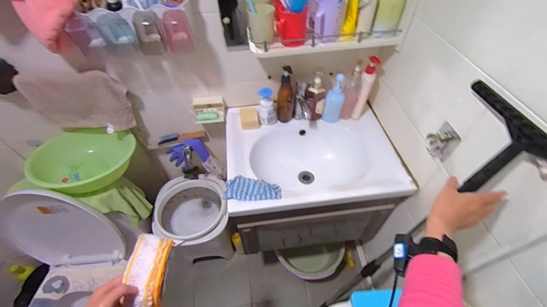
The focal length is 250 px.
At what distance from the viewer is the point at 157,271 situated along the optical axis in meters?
0.445

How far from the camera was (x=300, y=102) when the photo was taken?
3.186 ft

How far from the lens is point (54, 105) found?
91.5 cm

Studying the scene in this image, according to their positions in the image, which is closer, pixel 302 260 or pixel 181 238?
pixel 181 238

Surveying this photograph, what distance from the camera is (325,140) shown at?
3.497 ft

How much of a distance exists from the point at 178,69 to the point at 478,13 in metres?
0.878

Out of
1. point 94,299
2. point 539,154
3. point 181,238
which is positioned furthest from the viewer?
point 181,238

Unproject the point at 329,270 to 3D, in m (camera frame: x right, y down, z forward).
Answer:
(0.285, 0.594, 1.289)

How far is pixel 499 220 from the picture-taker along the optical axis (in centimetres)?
55.4

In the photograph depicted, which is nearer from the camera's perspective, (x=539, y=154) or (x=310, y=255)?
(x=539, y=154)

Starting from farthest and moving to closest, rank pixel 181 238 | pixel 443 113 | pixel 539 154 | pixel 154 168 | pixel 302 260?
1. pixel 302 260
2. pixel 154 168
3. pixel 181 238
4. pixel 443 113
5. pixel 539 154

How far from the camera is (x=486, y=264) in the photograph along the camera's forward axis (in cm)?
59.1

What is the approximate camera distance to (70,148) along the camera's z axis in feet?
3.365

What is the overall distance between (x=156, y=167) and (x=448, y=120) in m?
1.195

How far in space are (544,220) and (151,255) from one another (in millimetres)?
712

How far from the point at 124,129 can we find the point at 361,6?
0.935 m

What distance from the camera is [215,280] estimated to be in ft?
4.782

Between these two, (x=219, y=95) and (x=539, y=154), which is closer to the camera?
(x=539, y=154)

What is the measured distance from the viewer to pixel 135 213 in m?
1.047

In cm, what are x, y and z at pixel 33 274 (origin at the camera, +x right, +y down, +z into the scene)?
(-115.6, 58.3, 122.9)

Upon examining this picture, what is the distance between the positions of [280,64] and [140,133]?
2.266ft

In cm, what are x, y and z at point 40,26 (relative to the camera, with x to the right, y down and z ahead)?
(-63.8, -34.8, 69.7)

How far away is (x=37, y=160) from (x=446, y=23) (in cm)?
145.3
